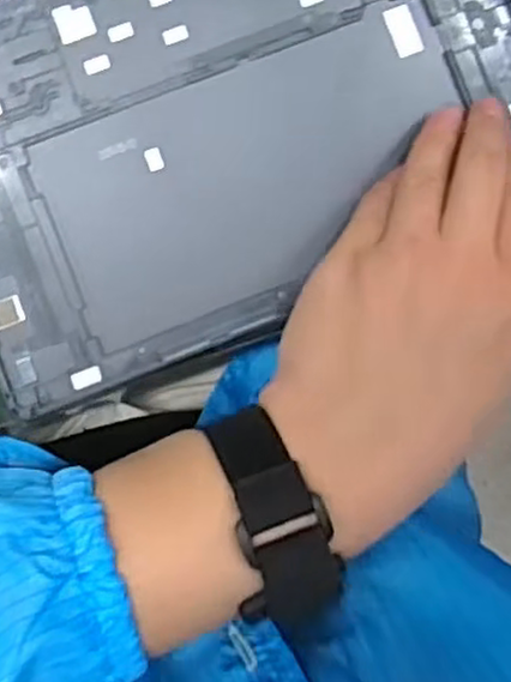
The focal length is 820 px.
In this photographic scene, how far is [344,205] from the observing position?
0.330 m

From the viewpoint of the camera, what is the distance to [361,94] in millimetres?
333

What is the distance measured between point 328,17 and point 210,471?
18.9 cm

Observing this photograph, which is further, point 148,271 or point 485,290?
point 148,271

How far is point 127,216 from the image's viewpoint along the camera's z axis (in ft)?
1.081

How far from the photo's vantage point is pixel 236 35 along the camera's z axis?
0.325 metres

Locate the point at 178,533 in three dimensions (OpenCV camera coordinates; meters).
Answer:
(-0.024, 0.057, 0.258)

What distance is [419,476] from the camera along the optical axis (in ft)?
0.908

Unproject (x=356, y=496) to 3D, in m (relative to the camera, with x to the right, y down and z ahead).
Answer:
(0.030, 0.046, 0.267)

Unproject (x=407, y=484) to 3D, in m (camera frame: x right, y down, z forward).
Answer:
(0.047, 0.043, 0.275)

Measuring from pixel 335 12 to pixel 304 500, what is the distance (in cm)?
19.6

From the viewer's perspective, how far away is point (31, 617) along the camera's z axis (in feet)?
0.801

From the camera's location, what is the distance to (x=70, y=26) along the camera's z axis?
314 millimetres

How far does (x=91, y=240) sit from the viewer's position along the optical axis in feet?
1.077

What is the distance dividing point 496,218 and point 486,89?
0.248ft

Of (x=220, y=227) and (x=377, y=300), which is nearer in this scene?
(x=377, y=300)

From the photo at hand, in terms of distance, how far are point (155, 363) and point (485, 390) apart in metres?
0.126

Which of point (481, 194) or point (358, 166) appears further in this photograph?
point (358, 166)

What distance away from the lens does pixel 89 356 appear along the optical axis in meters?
0.333

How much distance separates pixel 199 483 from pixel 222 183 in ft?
0.417

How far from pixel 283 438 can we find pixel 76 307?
112 millimetres
